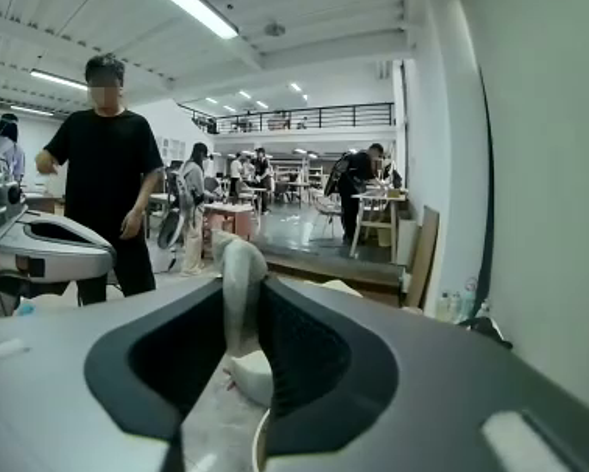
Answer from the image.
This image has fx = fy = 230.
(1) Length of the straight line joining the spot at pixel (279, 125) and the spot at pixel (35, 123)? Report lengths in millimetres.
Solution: Approx. 5916mm
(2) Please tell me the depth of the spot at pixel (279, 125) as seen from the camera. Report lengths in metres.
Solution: Approx. 5.19m
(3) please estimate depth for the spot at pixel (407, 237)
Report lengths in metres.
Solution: Approx. 2.68m
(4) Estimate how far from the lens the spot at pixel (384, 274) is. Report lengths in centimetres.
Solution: Approx. 276cm
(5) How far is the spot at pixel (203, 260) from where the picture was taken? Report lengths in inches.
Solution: Approx. 126in
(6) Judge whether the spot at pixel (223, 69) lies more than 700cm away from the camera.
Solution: No
